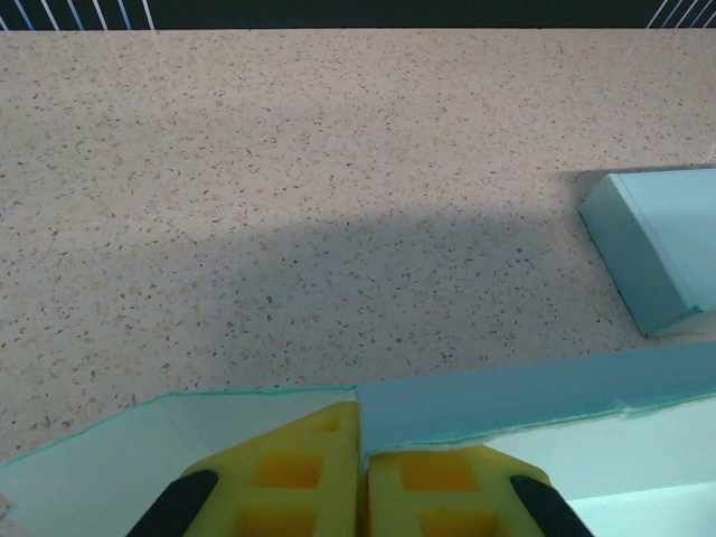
**Depth to pixel (x=116, y=30), please. Give it in inches. A rough figure will do.**
approximately 14 inches

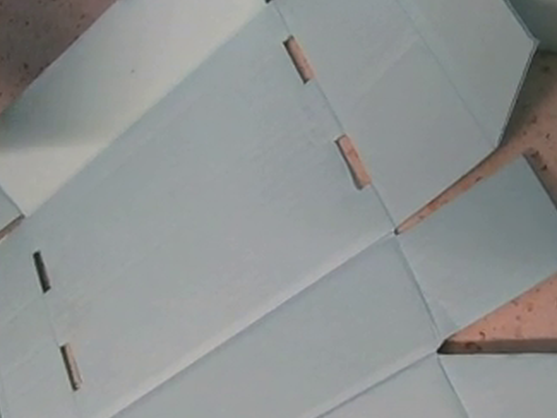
**Depth to pixel (x=386, y=365), please. Give it in inches. A rough figure will do.**
approximately 8 inches

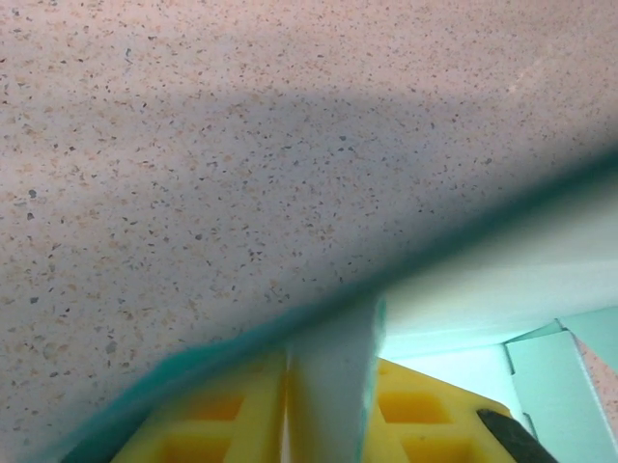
**Depth to pixel (x=157, y=364), please. Give it in inches. A rough figure will do.**
approximately 6 inches

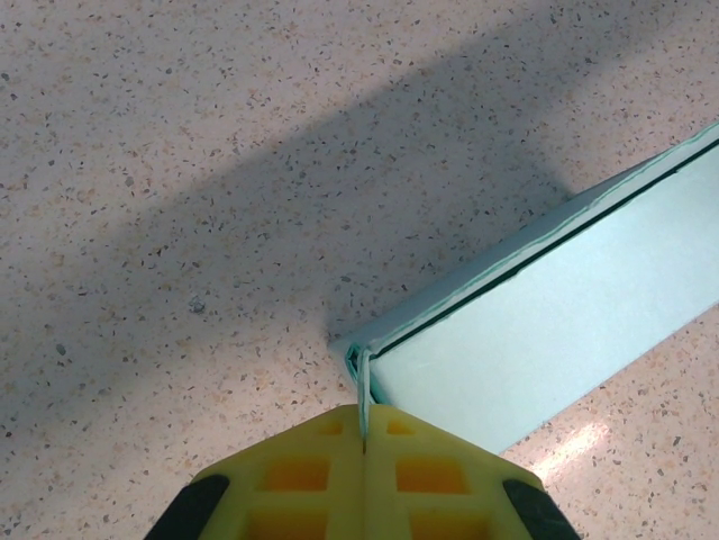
**Depth to pixel (x=556, y=182), please. Give it in inches. A rough figure will do.**
approximately 9 inches

